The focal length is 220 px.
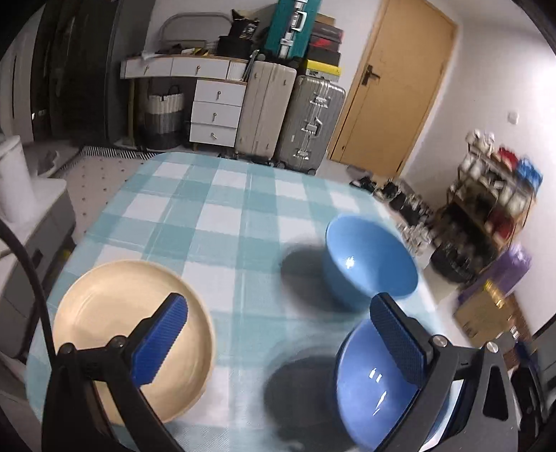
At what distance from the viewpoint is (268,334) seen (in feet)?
0.844

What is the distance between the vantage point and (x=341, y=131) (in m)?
1.927

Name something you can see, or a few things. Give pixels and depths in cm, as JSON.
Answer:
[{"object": "darker blue bowl", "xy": [374, 386], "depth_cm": 20.2}, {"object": "teal-checked tablecloth", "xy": [216, 214], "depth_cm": 40.3}, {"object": "cream plate", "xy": [113, 314], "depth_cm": 19.6}, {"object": "wooden door", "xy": [391, 82], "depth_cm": 156.0}, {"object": "light blue bowl", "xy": [370, 257], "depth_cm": 36.9}]

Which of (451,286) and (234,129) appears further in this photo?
(234,129)

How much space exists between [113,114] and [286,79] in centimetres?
136.4

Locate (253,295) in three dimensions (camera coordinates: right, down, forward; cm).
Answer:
(-3.5, 9.7, 29.6)

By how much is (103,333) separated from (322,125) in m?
1.572

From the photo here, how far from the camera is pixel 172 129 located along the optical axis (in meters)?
1.409

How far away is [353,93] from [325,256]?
6.473 feet

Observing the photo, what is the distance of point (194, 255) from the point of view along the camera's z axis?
0.320 metres

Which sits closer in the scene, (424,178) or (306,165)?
(306,165)

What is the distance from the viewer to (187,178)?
0.469 meters

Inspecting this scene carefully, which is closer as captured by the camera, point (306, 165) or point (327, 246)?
point (327, 246)

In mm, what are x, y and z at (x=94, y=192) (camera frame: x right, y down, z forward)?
(-1073, -205, 942)

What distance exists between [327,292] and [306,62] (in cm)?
151.9

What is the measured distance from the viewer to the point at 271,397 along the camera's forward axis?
194 millimetres

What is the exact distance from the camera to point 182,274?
28.8cm

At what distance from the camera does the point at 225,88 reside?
122.3cm
